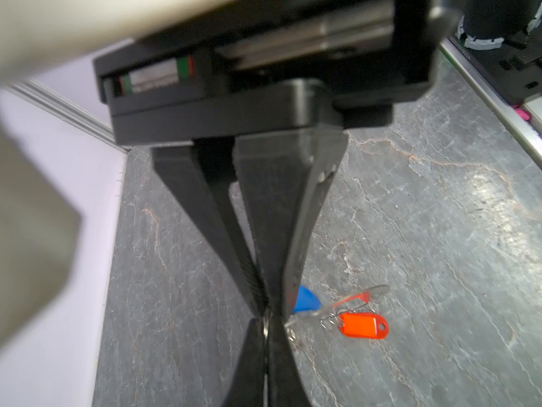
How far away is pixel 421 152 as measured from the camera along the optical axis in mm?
280

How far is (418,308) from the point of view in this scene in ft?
0.77

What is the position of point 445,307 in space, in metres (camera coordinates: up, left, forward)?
(-0.093, -0.166, 0.226)

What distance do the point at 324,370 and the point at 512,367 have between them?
0.16 meters

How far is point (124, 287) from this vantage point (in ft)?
1.53

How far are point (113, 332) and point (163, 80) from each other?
0.54 meters

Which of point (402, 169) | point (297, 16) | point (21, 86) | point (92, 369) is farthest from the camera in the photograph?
point (21, 86)

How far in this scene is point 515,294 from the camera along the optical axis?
208 millimetres

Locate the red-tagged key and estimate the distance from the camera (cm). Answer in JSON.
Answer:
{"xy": [364, 326], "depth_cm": 24.7}

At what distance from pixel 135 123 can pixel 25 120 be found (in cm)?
68.7

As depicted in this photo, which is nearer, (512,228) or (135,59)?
(135,59)

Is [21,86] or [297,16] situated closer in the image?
[297,16]

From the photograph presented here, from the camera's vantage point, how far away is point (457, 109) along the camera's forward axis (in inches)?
10.85

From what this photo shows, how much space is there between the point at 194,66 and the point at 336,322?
0.28m

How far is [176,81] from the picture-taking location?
0.06 meters

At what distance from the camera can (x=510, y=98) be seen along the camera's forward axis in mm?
252

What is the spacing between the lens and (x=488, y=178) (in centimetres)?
24.2

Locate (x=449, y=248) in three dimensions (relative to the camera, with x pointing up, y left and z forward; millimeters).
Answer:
(-42, -179, 239)
